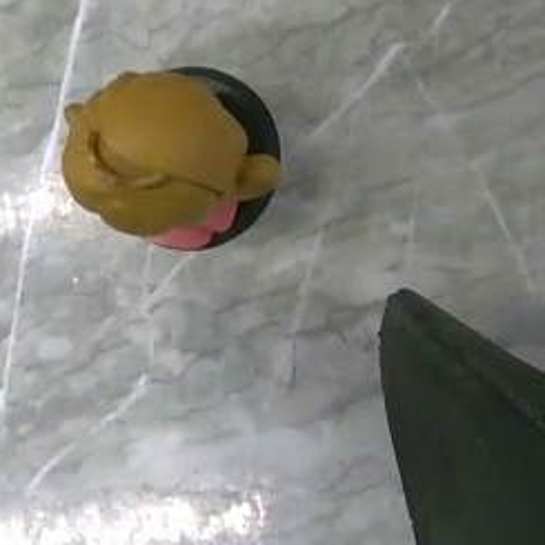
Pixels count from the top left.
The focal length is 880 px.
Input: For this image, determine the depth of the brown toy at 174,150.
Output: 17.0 cm
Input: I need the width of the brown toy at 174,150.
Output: 4.8 cm
